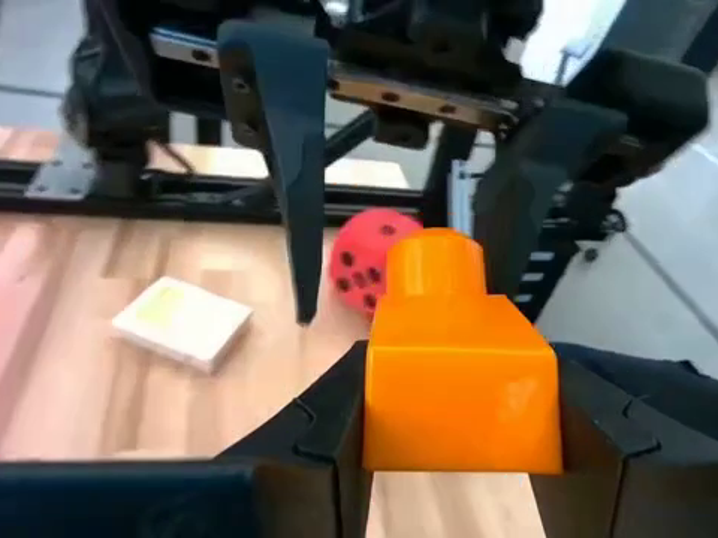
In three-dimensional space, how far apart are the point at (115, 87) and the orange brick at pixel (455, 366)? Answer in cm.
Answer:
Approximately 47.7 centimetres.
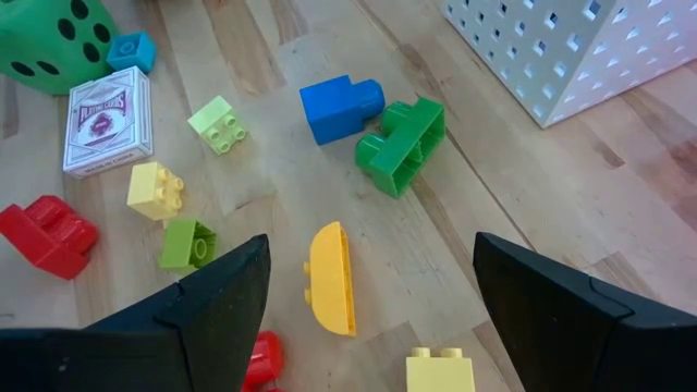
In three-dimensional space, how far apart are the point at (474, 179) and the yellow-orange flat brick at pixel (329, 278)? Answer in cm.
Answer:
Approximately 12.2 centimetres.
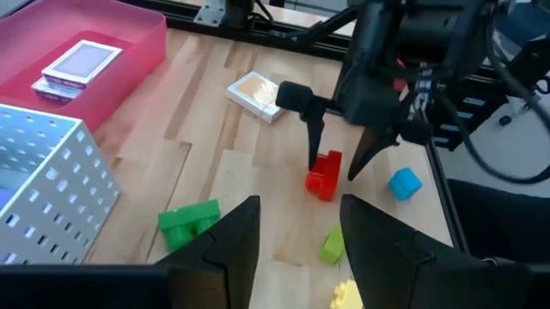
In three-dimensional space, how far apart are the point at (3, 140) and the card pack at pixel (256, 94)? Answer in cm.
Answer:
Approximately 30.7 centimetres.
